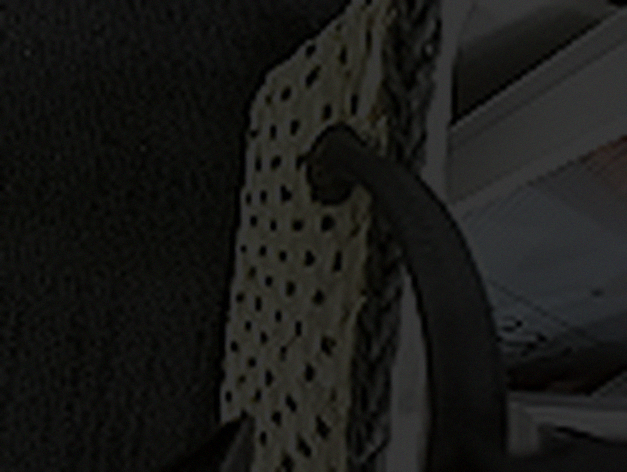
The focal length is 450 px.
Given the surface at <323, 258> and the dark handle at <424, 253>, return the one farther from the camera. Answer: The surface at <323, 258>
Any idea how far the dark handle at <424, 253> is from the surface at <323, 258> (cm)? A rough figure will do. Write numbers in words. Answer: Eight centimetres
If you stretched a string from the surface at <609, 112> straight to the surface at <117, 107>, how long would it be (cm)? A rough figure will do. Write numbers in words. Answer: Twenty-four centimetres
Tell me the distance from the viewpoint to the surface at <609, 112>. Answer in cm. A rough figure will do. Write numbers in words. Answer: Thirteen centimetres
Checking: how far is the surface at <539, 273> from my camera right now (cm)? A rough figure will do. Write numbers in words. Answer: Nineteen centimetres
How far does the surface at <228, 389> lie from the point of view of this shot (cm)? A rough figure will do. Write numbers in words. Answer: Twenty-six centimetres
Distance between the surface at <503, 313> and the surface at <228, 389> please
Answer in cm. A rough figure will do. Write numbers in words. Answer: Sixteen centimetres
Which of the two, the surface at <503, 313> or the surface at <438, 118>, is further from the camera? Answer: The surface at <503, 313>
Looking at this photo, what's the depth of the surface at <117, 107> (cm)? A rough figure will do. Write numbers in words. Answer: Twenty-six centimetres
